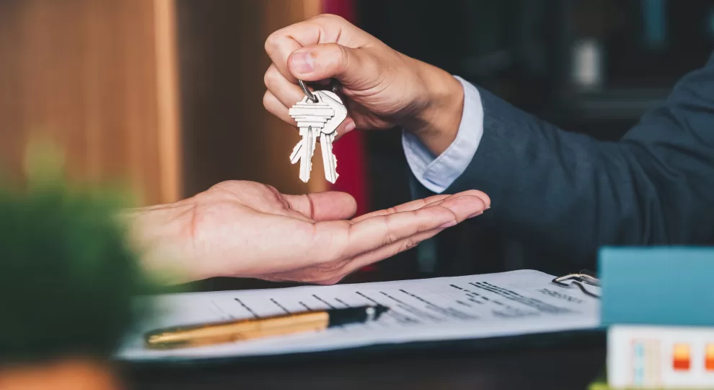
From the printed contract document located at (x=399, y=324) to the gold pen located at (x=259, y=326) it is seven centimetres.
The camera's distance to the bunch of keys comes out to seventy-one centimetres.
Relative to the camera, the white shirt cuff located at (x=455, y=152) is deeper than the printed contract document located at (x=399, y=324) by twenty-nine centimetres.
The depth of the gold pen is fifty-five centimetres.
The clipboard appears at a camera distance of fifty-three centimetres.
